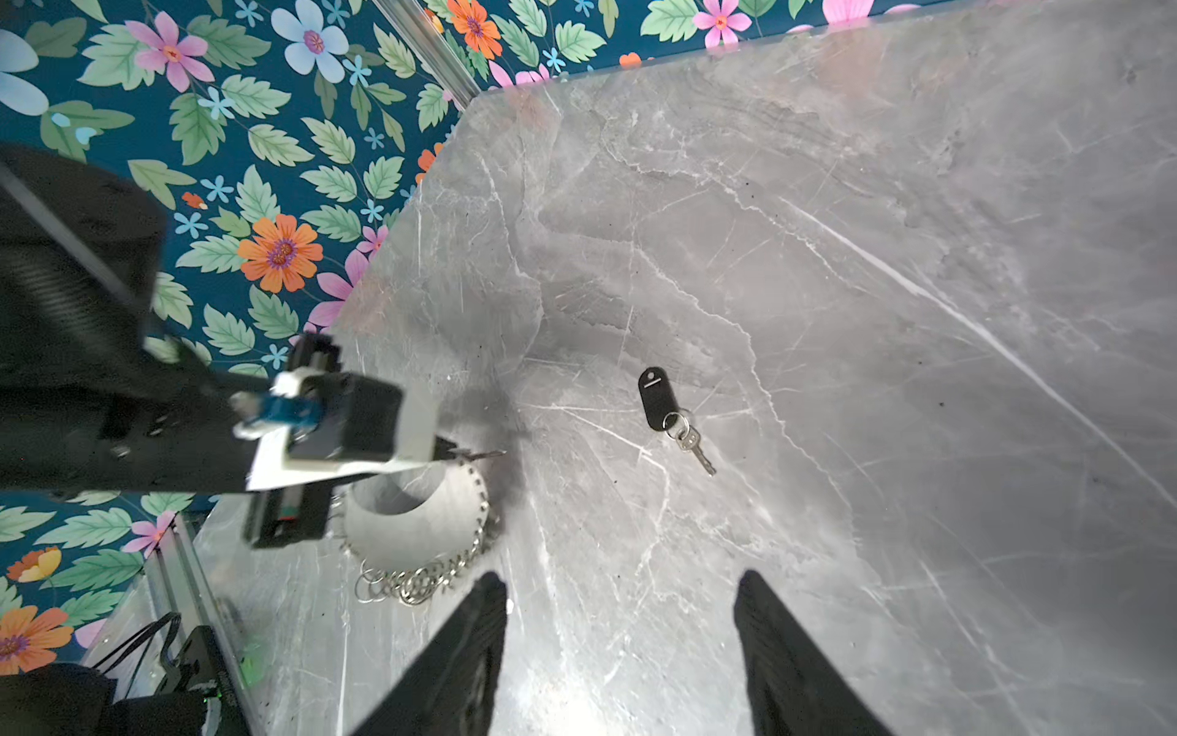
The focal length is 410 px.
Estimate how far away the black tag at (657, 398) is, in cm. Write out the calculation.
True size ≈ 4.5 cm
Edge pixels: (649, 367), (666, 426)
Size in the image = √((666 − 649)² + (426 − 367)²) = 61 px
Distance = focal length × true size ÷ size in the image = 410 × 4.5 ÷ 61 = 30.2 cm
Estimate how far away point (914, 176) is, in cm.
27.8
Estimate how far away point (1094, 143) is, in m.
0.24
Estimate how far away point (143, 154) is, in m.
0.47
